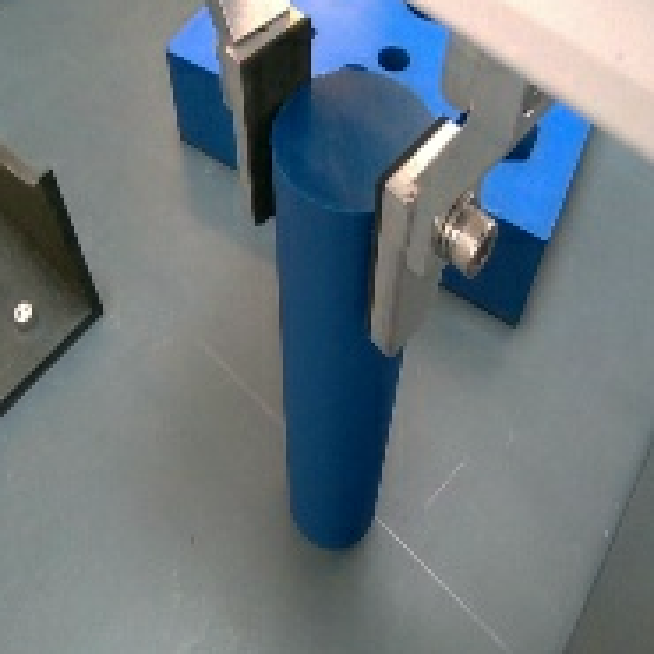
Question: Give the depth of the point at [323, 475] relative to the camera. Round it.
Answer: 8 inches.

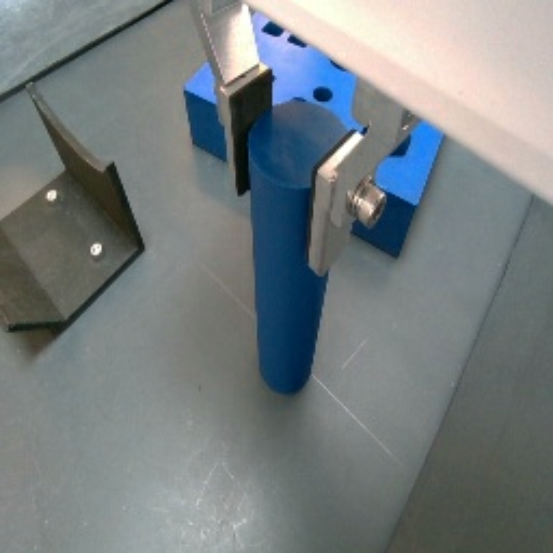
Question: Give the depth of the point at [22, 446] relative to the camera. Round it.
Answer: 9 inches.

